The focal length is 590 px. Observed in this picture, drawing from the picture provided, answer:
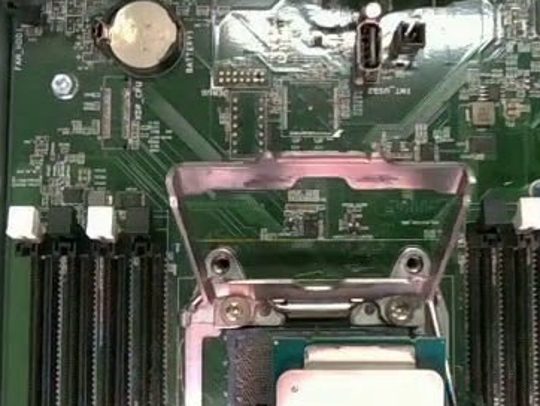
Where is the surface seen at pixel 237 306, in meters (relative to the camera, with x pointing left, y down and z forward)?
(0.009, 0.029, 0.168)

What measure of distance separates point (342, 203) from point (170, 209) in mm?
50

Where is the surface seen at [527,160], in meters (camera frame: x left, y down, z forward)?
(-0.077, -0.013, 0.171)

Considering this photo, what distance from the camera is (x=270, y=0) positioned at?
6.96 inches

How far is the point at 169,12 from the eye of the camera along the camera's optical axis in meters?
0.173

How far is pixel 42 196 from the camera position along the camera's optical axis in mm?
179

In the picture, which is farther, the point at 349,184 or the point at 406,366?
the point at 349,184

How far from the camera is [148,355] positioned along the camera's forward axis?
174 millimetres

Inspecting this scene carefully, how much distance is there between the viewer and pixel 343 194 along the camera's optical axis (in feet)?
0.570

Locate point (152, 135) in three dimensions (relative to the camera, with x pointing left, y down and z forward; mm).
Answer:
(34, -20, 178)

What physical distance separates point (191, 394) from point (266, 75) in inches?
3.75

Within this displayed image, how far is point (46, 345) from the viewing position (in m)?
0.175

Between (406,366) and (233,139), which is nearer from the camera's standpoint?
(406,366)

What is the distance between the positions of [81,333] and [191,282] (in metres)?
0.034

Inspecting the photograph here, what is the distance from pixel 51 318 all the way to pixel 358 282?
8.8cm

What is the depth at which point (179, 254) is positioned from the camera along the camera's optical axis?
176mm

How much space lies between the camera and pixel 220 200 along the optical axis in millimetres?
176

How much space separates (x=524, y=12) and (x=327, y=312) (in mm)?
108

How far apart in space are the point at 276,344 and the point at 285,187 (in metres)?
0.046

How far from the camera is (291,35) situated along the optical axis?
0.176 meters
